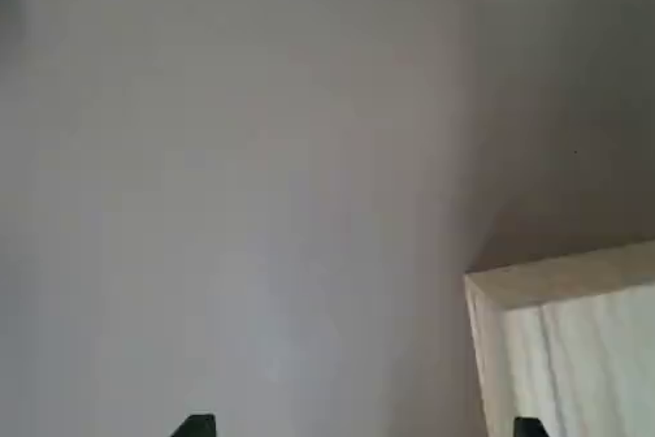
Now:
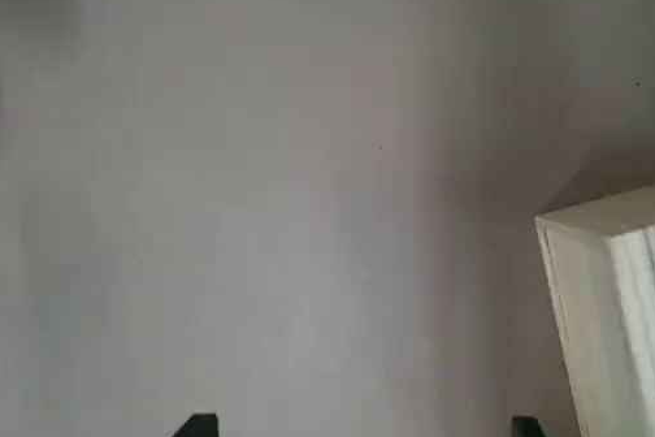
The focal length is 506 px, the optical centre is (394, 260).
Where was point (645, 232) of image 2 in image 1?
[540, 309]
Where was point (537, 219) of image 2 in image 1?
[465, 277]
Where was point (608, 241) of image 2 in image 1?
[504, 314]
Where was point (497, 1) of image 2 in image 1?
[439, 58]
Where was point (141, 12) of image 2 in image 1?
[84, 37]
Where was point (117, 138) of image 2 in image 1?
[49, 158]
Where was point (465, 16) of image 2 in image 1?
[407, 69]
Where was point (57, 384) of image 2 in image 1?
out of view
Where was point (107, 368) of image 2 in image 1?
[14, 391]
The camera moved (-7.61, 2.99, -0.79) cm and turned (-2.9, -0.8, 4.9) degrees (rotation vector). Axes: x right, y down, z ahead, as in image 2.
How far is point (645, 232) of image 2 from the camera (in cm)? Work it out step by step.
Match in image 1: (540, 309)
Lens distortion: small
Without the rotation = (540, 309) rotated by (2.9, 0.8, -4.9) degrees = (550, 270)
Parallax in x = 550 - 645 = -95 px
Pixels from centre = 550 - 394 = 156 px
Depth = (focal length * move right - pixels from centre * move ahead) / parallax = (506 * (-7.61) - 156 * (-0.79)) / (-95) = (-3850.66 - (-123.24)) / (-95) = -3727.42 / (-95) = 39.2 cm
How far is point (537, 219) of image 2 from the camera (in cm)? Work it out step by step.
Match in image 1: (465, 277)
Lens distortion: small
Without the rotation = (465, 277) rotated by (2.9, 0.8, -4.9) degrees = (472, 245)
Parallax in x = 472 - 537 = -65 px
Pixels from centre = 472 - 394 = 78 px
Depth = (focal length * move right - pixels from centre * move ahead) / parallax = (506 * (-7.61) - 78 * (-0.79)) / (-65) = (-3850.66 - (-61.62)) / (-65) = -3789.04 / (-65) = 58.3 cm
